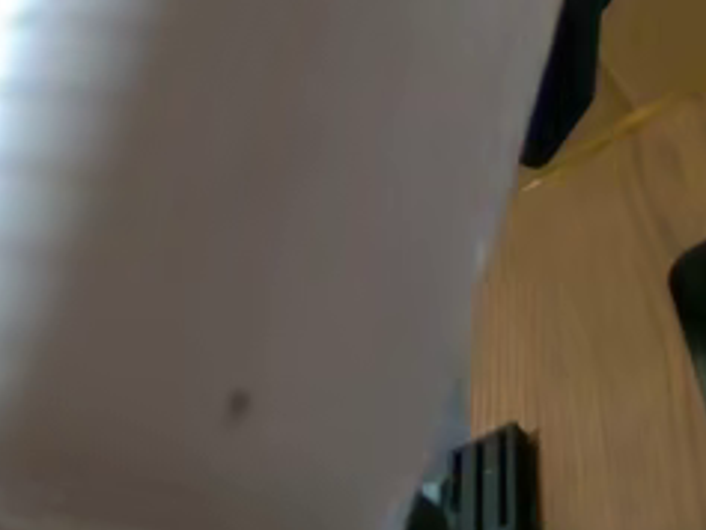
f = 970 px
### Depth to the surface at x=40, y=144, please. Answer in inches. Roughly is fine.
approx. 3 inches

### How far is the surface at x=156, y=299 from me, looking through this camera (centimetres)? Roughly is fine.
approx. 8 centimetres

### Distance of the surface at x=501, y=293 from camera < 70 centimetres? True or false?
false

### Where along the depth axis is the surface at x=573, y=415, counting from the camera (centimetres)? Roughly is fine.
approx. 71 centimetres

